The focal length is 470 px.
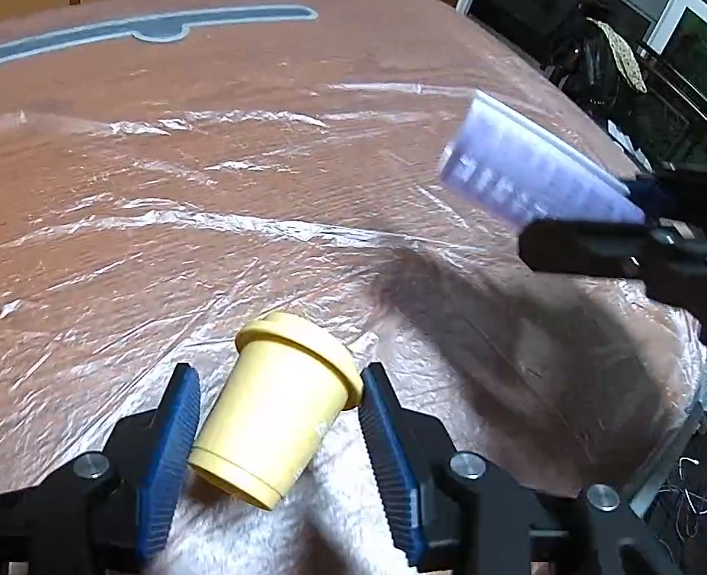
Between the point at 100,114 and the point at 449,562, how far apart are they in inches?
9.78

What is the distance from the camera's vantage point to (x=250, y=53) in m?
0.28

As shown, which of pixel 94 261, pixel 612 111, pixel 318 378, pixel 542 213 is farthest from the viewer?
pixel 612 111

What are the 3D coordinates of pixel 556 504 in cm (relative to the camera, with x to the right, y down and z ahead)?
(3.7, 3.7, 7.0)

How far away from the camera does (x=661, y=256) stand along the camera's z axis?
0.11 metres

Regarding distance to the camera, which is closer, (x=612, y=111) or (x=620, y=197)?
(x=620, y=197)

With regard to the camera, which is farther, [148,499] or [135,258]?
[135,258]

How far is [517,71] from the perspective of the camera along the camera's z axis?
401 millimetres

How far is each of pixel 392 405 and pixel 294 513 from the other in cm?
6.9

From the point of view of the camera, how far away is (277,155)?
0.23 m

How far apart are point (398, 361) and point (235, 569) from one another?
3.82 inches

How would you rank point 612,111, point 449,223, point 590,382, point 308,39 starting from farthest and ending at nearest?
point 612,111 > point 308,39 > point 449,223 > point 590,382

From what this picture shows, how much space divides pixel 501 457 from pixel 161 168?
195 millimetres

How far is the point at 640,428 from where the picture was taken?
0.20m

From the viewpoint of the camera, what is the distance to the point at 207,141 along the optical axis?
0.717 ft

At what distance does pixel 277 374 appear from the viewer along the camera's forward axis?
0.310ft

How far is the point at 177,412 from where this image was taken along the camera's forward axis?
0.285 ft

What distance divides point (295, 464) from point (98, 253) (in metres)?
0.12

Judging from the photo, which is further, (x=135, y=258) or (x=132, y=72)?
(x=132, y=72)

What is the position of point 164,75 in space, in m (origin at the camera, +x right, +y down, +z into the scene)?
(-0.109, -0.127, 0.242)

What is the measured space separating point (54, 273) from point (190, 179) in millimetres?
77

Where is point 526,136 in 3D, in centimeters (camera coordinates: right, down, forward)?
(5.5, -4.5, 13.2)

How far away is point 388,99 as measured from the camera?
0.29 metres
